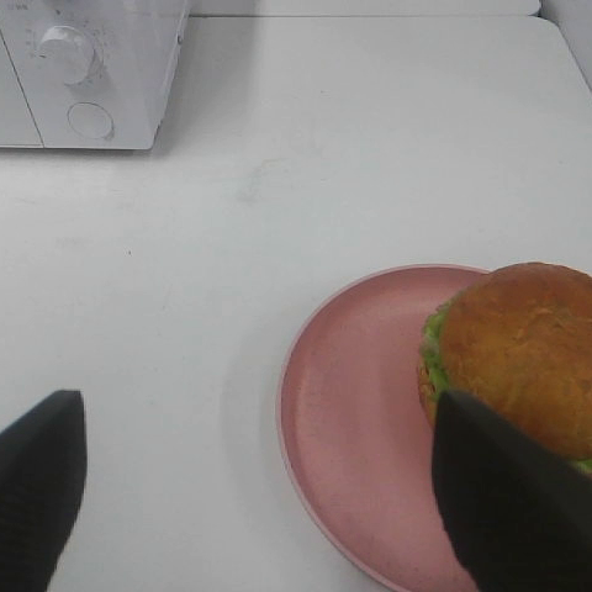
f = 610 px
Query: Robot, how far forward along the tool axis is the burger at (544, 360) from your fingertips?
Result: 15.6 cm
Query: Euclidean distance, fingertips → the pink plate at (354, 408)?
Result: 26.0 cm
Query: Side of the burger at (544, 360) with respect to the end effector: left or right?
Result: Right
